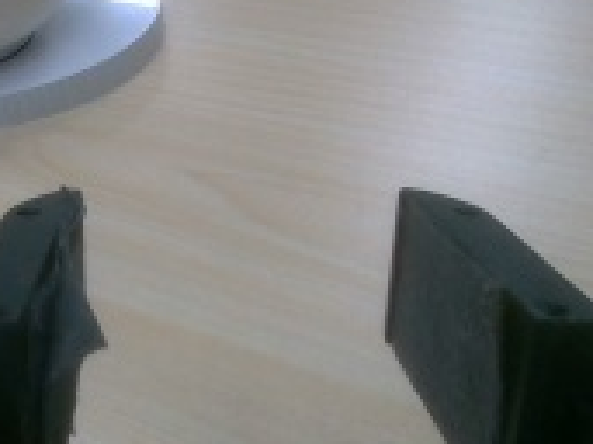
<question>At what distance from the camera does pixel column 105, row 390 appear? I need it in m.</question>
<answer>0.197 metres.</answer>
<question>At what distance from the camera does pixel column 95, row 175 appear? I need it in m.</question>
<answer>0.272 metres.</answer>
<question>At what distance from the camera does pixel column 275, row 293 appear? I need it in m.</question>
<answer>0.227 metres.</answer>
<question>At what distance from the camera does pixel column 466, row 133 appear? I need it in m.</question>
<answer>0.295 metres.</answer>
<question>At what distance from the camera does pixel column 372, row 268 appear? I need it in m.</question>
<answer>0.236 metres.</answer>
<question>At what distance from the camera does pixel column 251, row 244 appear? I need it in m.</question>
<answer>0.244 metres.</answer>
